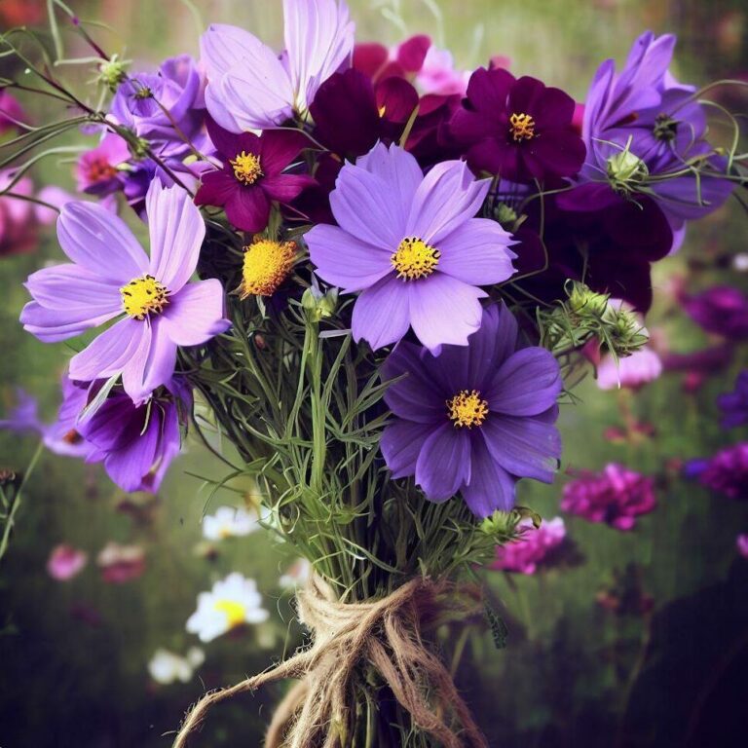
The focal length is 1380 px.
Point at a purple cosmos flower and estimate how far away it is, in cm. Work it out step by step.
Location: (128, 291)
Edges: (75, 379), (186, 194)
Span in the image = sqrt((186 - 75)^2 + (379 - 194)^2) = 216 px
Physical span: about 7.7 cm
Depth = focal length * physical span / span in the image = 1380 * 7.7 / 216 = 49.2 cm
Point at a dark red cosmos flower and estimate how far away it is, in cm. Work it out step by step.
Location: (517, 128)
Edges: (463, 102), (583, 159)
Span in the image = sqrt((583 - 463)^2 + (159 - 102)^2) = 133 px
Physical span: about 4.8 cm
Depth = focal length * physical span / span in the image = 1380 * 4.8 / 133 = 49.8 cm
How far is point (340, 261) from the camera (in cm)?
48.0
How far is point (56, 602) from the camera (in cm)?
78.6
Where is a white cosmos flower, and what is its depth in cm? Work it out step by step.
Location: (227, 608)
Edges: (188, 630), (256, 590)
Span in the image = sqrt((256 - 188)^2 + (630 - 590)^2) = 79 px
Physical span: about 4.5 cm
Depth = focal length * physical span / span in the image = 1380 * 4.5 / 79 = 78.6 cm
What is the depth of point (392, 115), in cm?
50.2
